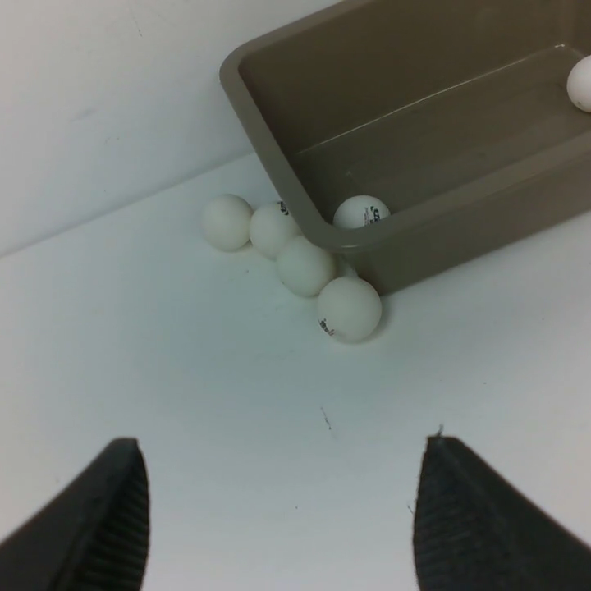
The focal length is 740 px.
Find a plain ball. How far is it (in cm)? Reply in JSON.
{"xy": [307, 269], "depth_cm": 45.8}
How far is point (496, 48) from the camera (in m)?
0.576
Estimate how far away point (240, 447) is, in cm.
42.5
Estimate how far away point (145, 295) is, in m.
0.521
